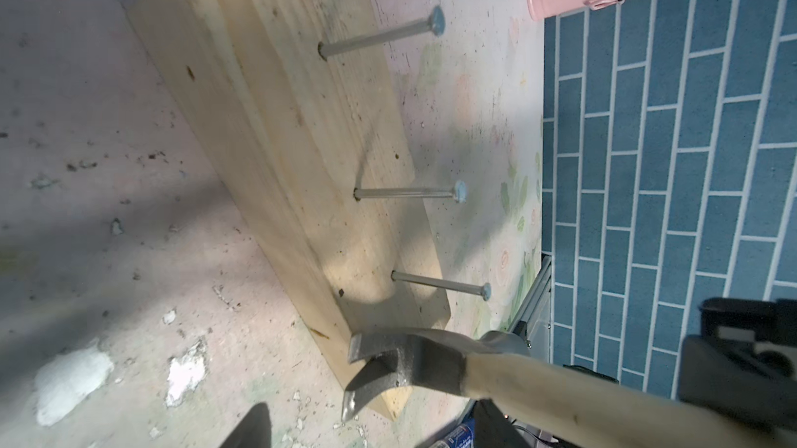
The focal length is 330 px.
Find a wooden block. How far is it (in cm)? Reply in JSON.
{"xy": [296, 123], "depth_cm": 11.4}
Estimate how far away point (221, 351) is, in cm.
14.1
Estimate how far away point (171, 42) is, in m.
0.100
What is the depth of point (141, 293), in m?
0.116
